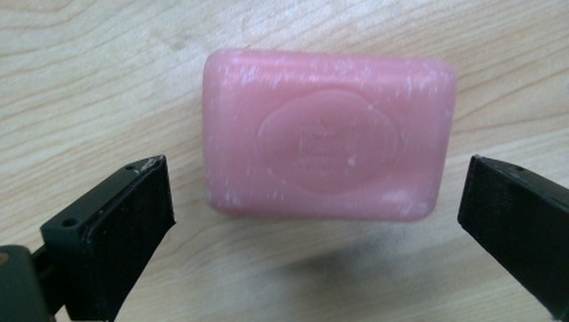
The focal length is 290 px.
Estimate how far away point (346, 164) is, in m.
0.087
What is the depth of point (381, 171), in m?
0.087
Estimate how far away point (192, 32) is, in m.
0.107
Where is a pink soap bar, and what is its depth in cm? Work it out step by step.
Pixel: (326, 124)
Endpoints: (203, 131), (447, 140)
Size in the image = √((447 - 203)² + (140 - 131)²) = 244 px
Actual size ≈ 7.3 cm
Distance = focal length · actual size / size in the image = 290 · 7.3 / 244 = 8.7 cm
